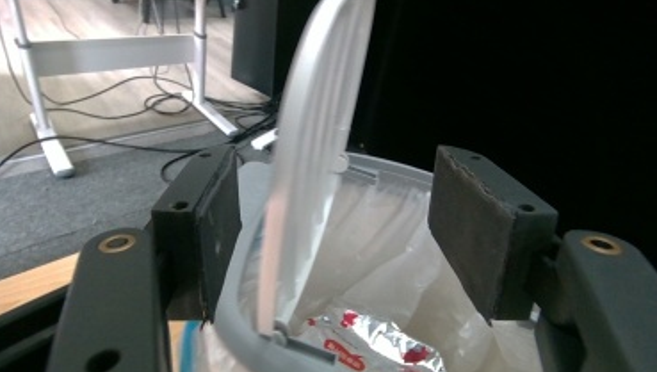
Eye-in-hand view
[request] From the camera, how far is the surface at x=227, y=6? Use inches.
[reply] About 144.0 in from the camera.
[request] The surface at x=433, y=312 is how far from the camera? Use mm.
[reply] The camera is 307 mm from the surface at x=433, y=312.
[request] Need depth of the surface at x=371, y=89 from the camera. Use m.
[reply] It's roughly 1.630 m from the lens.
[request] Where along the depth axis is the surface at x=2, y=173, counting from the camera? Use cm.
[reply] 140.9 cm or so.
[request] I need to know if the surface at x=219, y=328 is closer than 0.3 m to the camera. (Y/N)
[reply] Y
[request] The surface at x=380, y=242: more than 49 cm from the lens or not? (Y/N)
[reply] N
